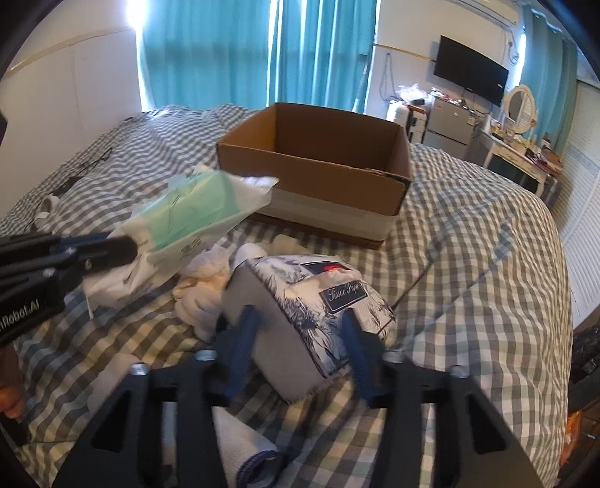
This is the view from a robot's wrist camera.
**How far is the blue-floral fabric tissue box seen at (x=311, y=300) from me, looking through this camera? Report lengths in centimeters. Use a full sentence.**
In this image, the depth of the blue-floral fabric tissue box seen at (x=311, y=300) is roughly 11.9 centimetres.

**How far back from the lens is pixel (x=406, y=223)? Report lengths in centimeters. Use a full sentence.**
Judging by eye, pixel (x=406, y=223) is 31.1 centimetres from the camera.

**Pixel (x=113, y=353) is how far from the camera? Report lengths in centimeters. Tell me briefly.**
The distance from the camera to pixel (x=113, y=353) is 12.3 centimetres.

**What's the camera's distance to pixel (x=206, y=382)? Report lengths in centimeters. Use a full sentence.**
Judging by eye, pixel (x=206, y=382) is 6.4 centimetres from the camera.

